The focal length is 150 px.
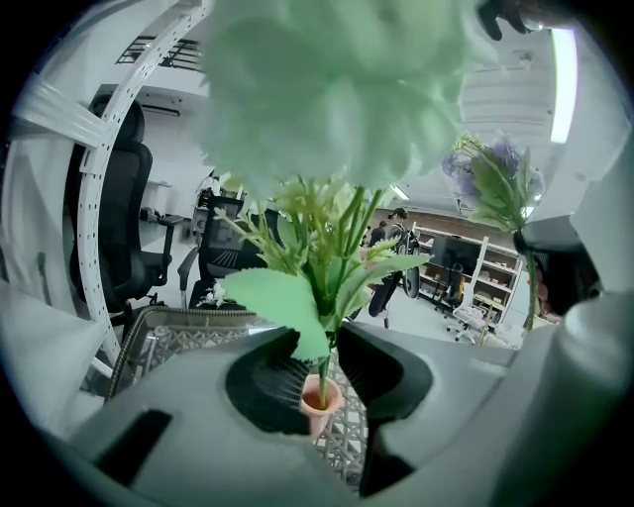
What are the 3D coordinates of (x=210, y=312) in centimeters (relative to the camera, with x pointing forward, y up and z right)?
(32.9, -16.3, -29.9)

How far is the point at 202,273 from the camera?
0.758 meters

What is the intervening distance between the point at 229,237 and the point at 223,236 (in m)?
0.037

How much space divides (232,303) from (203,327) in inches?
17.27

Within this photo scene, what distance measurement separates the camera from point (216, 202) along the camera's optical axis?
0.790 metres

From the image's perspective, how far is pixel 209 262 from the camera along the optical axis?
0.765 meters

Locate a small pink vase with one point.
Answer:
(319,401)

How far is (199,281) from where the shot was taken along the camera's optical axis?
732mm

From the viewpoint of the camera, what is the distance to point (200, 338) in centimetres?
25.0

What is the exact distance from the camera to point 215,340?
266 mm

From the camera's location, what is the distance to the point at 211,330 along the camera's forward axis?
285 millimetres

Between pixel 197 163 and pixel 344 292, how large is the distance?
4.423 meters

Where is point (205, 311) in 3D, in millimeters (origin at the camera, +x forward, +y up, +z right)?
(323, -159, -311)

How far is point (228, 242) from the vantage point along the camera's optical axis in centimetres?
83.8

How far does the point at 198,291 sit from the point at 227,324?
1.699 feet
